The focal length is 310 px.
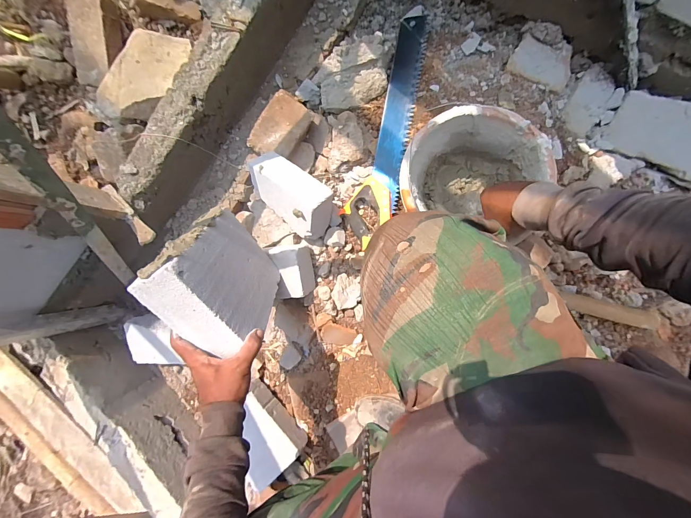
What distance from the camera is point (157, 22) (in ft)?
2.726

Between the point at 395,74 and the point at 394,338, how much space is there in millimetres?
690

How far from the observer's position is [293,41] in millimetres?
763

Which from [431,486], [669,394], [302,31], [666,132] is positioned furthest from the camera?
[302,31]

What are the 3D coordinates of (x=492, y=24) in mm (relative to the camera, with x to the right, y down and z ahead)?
(344, -549, 715)

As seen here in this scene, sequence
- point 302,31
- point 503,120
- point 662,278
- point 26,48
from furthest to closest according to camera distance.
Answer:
point 26,48
point 302,31
point 503,120
point 662,278

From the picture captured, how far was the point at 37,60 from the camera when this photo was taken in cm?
87.3

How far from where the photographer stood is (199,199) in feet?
2.682

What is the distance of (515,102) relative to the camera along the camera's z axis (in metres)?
0.680

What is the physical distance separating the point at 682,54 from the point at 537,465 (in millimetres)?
802

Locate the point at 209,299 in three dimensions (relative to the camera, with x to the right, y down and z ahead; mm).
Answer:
(-201, 60, 453)

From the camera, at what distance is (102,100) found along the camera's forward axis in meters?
0.773

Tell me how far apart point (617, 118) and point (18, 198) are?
1.130m

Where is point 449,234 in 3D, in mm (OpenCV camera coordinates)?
(92, -21, 269)

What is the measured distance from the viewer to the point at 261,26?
26.16 inches

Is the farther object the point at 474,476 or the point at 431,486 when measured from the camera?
the point at 431,486

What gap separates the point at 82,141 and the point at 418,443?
111.7 cm

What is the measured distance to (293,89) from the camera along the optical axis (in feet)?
2.556

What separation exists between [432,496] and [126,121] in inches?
40.87

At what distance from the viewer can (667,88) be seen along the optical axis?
2.077 feet

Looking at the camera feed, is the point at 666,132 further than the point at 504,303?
Yes

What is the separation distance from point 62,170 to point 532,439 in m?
1.243
